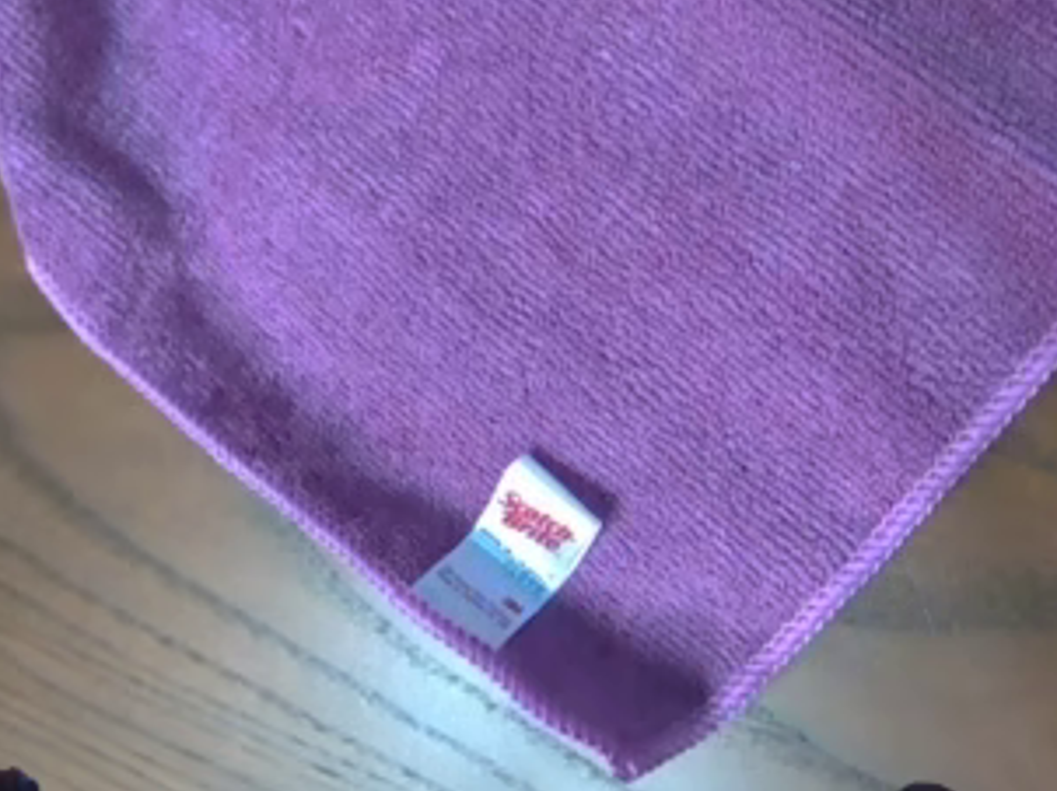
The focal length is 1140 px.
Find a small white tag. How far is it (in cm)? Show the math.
Pixel: (502, 575)
Edges: (458, 624), (562, 492)
Size in pixels = sqrt((562 - 458)**2 + (624 - 492)**2) = 168 px
Physical size ~ 3.3 cm
Distance from the camera = focal length * physical size / size in pixels = 1140 * 3.3 / 168 = 22.4 cm
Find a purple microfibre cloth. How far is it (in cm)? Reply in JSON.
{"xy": [631, 155], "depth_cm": 20.4}
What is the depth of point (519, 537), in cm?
22.1
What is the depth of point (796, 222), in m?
0.194
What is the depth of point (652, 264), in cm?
20.5
